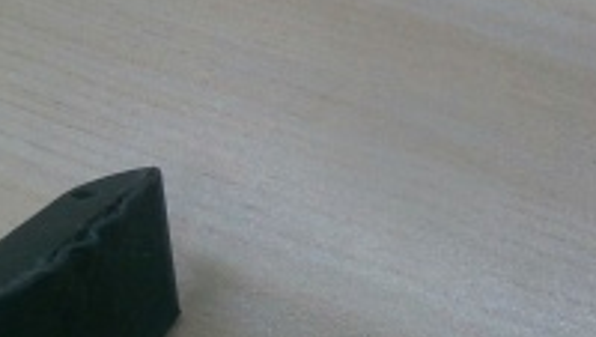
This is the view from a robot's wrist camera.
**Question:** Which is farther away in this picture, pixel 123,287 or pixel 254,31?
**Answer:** pixel 254,31

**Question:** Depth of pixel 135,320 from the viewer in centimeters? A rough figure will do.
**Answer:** 8

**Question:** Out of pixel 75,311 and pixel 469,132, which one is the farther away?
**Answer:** pixel 469,132

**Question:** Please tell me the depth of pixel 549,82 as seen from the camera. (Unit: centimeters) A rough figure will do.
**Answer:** 11

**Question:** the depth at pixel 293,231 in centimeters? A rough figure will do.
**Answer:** 11

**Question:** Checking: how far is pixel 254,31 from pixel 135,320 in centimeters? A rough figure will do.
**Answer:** 7

